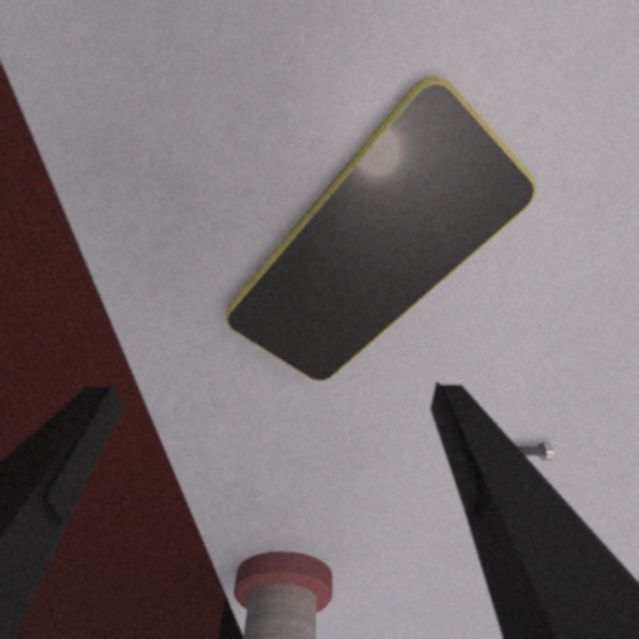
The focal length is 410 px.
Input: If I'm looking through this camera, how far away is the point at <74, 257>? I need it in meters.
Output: 0.941 meters or so.
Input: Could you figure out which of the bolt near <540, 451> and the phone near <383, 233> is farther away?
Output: The bolt is more distant.
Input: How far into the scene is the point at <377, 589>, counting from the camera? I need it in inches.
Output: It's about 15.7 inches away.
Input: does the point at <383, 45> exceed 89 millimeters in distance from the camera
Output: Yes.
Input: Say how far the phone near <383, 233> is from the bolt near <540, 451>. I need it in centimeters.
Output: About 19.2 centimeters, straight-line.
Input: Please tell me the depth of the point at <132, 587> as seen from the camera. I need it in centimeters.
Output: Looks like 189.3 centimeters.
